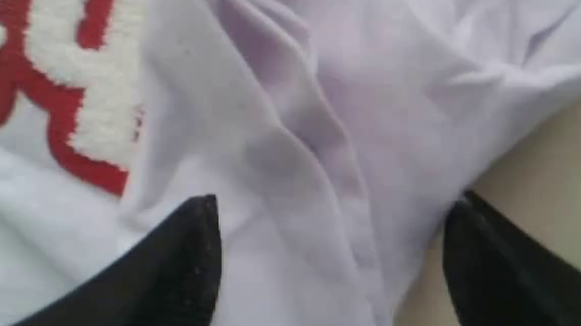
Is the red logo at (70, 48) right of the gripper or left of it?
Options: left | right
left
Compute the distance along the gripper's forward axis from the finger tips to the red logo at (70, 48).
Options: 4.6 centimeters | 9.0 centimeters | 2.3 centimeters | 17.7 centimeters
4.6 centimeters
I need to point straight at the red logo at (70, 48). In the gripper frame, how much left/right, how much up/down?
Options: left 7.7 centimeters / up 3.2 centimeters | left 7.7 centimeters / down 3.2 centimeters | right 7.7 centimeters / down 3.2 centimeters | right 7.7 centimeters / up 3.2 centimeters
left 7.7 centimeters / up 3.2 centimeters
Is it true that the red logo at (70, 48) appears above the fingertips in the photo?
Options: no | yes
yes
